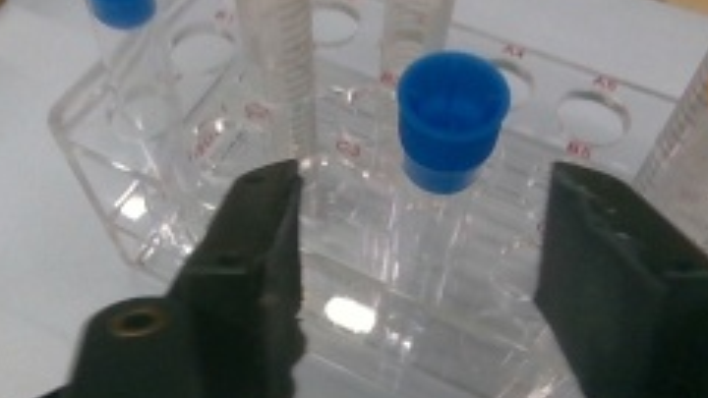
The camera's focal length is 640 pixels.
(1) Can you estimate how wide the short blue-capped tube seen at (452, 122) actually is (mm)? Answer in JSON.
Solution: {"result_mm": 15}
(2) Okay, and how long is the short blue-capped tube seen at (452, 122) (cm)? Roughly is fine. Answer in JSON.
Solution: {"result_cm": 2}
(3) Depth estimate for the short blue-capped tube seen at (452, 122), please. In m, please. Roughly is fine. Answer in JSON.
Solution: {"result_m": 0.09}
